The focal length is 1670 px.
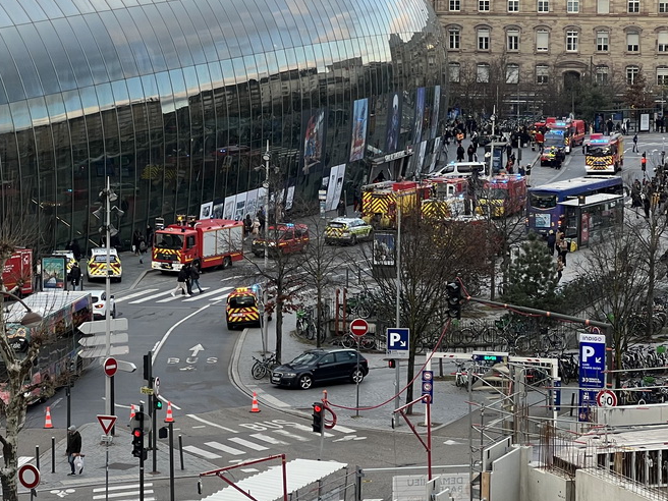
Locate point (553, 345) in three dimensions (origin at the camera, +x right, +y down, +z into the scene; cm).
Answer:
(715, 310, 5472)

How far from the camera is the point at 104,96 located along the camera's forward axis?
73.3 meters

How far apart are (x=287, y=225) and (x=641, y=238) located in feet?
49.2

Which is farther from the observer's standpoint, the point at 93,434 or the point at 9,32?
the point at 9,32

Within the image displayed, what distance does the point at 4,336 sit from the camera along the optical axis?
110 feet

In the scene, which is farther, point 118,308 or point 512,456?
point 118,308

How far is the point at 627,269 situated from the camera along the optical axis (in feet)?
178

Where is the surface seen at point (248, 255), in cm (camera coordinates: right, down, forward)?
(-379, 21, 7424)

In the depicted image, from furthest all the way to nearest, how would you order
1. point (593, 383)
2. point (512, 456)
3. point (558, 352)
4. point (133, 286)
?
1. point (133, 286)
2. point (558, 352)
3. point (593, 383)
4. point (512, 456)

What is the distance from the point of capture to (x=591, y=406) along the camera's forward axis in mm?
35891

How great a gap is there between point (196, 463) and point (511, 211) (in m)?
36.5

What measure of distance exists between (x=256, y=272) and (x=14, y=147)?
13755mm

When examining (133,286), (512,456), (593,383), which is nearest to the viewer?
(512,456)

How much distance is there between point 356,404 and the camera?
48236 millimetres

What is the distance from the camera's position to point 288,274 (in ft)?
187

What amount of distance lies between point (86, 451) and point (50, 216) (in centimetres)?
2889

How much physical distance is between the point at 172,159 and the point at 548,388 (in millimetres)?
41390

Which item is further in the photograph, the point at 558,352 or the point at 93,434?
the point at 558,352

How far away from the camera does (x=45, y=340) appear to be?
4759cm

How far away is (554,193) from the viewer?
78.8 metres

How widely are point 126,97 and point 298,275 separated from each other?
19994mm

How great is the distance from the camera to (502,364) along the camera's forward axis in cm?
3771

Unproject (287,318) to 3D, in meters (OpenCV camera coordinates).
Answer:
(-1.73, 2.53, 62.30)
